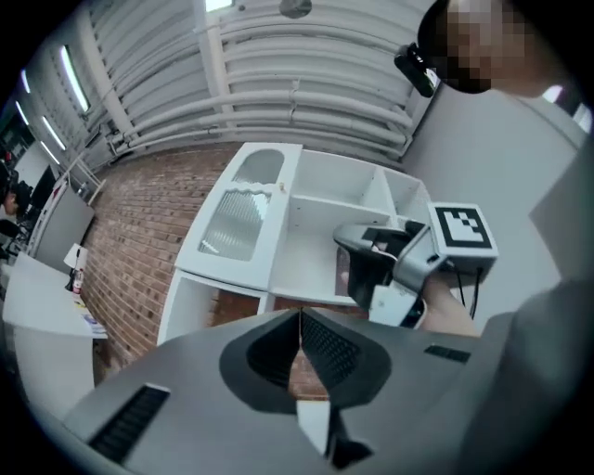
1. How far does pixel (381, 153) lie from the point of view of this shot? Tell me briefly.
The estimated depth of pixel (381, 153) from the camera is 1.191m.
2. Pick the nearer of pixel (379, 216) and pixel (187, 302). Tell me briefly.
Between pixel (187, 302) and pixel (379, 216), the nearer to the camera turns out to be pixel (187, 302).
3. Find the distance between the door at pixel (238, 216) and the camera. Tell me briefly.
Measured from the camera, the door at pixel (238, 216) is 0.426m away.
4. is pixel (329, 114) further away than 2m from cam
No.
5. Seen from the camera, which is farther off, pixel (242, 250) or pixel (405, 307)? Tell me briefly.
Between pixel (405, 307) and pixel (242, 250), the one that lies farther from the camera is pixel (242, 250).
